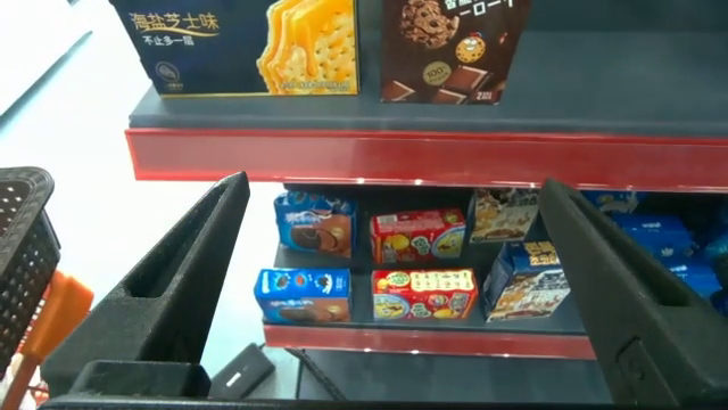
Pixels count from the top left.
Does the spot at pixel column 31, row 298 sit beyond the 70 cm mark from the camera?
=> no
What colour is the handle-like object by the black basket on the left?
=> Orange.
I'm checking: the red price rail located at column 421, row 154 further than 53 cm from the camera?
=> no
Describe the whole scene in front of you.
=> You are facing a dark shelving unit with red strips along its shelf edges, stocked with snack boxes in blue, red, brown and other colours. Your two black gripper fingers reach in from the left and right. A black basket and something orange are at the left, beside a bright, pale floor.
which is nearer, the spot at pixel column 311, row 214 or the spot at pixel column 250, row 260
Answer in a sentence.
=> In the comparison between the spot at pixel column 311, row 214 and the spot at pixel column 250, row 260, the closer to the camera is the spot at pixel column 311, row 214.
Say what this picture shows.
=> It shows boxes of biscuits and other packaged snacks on dark shelves with red front edges, seen between two black gripper fingers.
